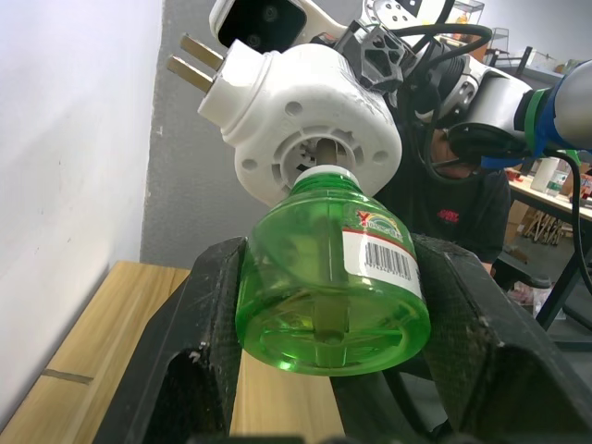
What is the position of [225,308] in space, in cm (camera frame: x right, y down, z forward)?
(-1.4, 1.7, 7.0)

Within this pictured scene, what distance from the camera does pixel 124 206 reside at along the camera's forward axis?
563mm

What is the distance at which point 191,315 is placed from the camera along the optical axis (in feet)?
0.211

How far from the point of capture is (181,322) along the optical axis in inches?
2.49

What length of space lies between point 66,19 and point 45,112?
0.088 metres

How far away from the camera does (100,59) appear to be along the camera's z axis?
400mm

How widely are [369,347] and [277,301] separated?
2.7cm

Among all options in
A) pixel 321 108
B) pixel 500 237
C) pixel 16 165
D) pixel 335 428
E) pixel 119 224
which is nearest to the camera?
pixel 321 108

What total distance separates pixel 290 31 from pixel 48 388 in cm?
35.6

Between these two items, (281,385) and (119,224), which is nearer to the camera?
(281,385)

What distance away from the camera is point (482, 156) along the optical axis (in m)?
0.326

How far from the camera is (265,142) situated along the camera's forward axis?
121mm

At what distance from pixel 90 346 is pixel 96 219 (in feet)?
0.501

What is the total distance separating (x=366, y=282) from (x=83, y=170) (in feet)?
1.349

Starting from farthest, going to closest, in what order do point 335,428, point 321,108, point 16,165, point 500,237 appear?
point 500,237, point 335,428, point 16,165, point 321,108

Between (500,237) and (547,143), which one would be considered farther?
(500,237)

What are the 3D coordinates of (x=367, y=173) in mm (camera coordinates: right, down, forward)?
(26, -18, 135)

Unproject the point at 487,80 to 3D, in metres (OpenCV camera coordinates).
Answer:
(0.161, -0.119, 0.305)

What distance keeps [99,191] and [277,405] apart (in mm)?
324

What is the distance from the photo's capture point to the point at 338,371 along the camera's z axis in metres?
0.086

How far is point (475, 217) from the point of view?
0.976 m

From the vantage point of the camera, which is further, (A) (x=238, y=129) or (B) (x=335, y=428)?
(B) (x=335, y=428)

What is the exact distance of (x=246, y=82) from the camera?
0.372 feet
